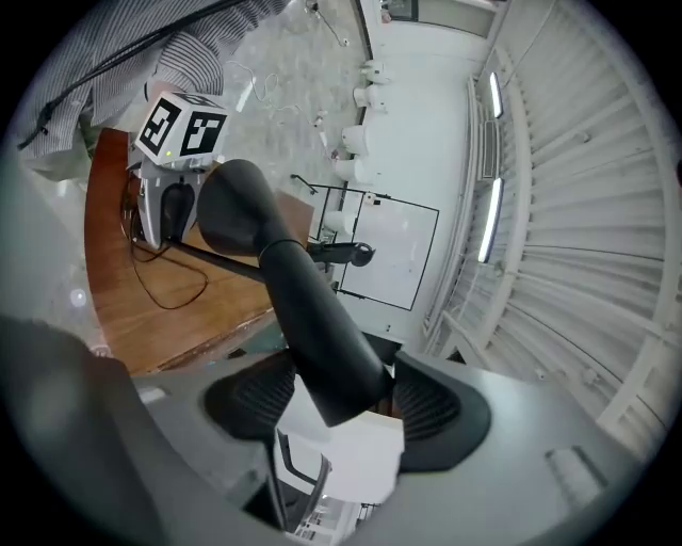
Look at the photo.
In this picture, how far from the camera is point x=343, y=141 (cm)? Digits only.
263.2
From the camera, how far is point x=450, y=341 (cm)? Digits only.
217.2
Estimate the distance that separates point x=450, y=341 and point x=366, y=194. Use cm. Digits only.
251.7
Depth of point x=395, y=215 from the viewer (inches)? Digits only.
67.7
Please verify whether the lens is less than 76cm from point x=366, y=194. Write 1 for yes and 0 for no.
0
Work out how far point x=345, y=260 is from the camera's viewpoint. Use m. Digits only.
1.260
